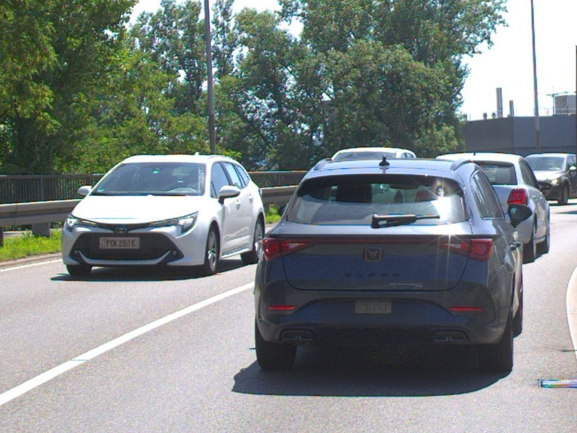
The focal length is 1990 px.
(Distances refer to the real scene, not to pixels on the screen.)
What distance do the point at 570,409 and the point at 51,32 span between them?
2300 centimetres

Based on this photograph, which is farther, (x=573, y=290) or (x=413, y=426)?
(x=573, y=290)

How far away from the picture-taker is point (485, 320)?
12.2m

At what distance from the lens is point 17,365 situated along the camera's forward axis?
45.9 ft

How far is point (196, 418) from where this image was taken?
36.8 feet

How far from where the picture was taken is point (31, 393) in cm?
1249

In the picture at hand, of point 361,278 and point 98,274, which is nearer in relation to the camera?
point 361,278

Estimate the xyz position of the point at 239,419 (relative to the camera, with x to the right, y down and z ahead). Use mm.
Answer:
(-279, 1135, 11272)

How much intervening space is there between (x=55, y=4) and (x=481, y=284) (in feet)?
73.2

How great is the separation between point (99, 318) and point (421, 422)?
23.2ft

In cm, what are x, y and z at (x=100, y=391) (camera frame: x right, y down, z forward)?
(-118, 109, 1255)

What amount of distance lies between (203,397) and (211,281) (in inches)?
415

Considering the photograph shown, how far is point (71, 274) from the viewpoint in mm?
23733

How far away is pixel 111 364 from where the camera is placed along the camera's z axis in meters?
14.2

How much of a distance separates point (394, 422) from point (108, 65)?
1140 inches

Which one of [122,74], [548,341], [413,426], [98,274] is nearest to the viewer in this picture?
[413,426]

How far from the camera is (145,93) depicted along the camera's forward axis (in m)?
48.1

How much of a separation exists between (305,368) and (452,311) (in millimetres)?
1468

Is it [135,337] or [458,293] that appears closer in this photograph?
[458,293]

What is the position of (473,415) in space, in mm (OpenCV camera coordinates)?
(1059, 1128, 11366)

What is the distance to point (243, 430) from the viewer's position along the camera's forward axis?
10.8 m

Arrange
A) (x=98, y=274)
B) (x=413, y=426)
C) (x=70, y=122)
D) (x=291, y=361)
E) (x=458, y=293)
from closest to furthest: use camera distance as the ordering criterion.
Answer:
1. (x=413, y=426)
2. (x=458, y=293)
3. (x=291, y=361)
4. (x=98, y=274)
5. (x=70, y=122)

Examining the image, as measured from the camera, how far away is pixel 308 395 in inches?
484
